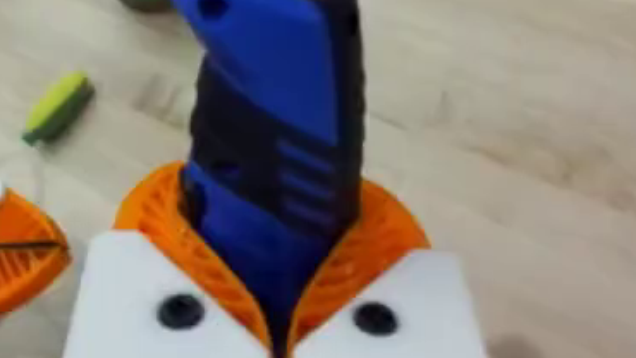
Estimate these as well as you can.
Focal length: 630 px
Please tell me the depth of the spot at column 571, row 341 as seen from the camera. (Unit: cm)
About 46 cm

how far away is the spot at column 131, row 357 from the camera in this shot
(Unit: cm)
About 13 cm

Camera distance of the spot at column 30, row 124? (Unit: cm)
About 62 cm

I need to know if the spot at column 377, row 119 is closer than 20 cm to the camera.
Nope

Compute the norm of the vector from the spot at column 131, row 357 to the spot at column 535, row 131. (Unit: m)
About 0.47 m

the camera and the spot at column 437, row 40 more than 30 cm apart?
Yep

